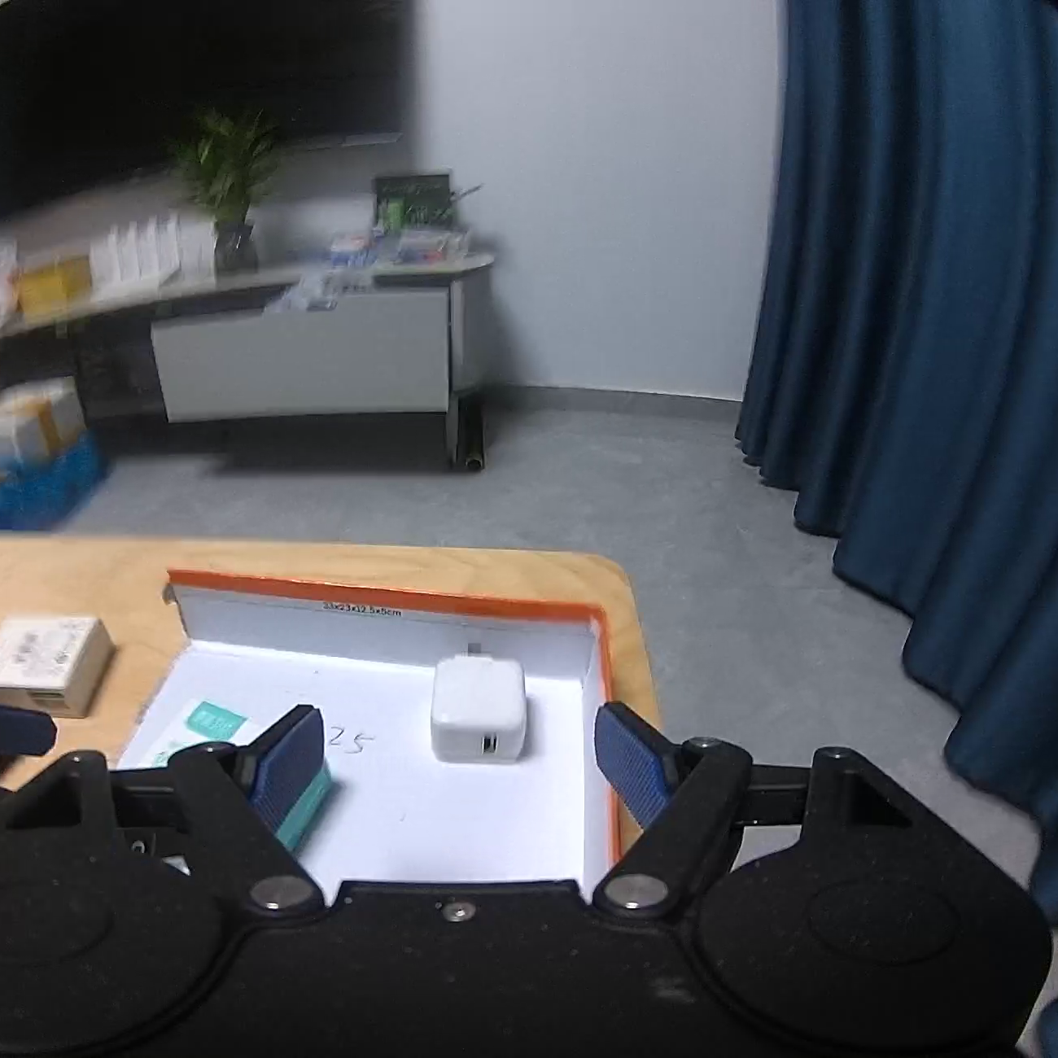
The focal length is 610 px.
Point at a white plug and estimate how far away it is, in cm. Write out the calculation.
Location: (479, 696)
Opposite edges: (478, 655), (478, 762)
Size in the image = 762 - 655 = 107 px
Actual size: about 4.8 cm
Depth = focal length * actual size / size in the image = 610 * 4.8 / 107 = 27.4 cm
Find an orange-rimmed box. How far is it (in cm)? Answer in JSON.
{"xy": [272, 644], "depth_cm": 31.3}
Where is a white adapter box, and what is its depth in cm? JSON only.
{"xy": [41, 662], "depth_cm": 27.6}
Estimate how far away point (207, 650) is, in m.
0.319
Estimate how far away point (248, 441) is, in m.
1.465
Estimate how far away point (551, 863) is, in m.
0.221
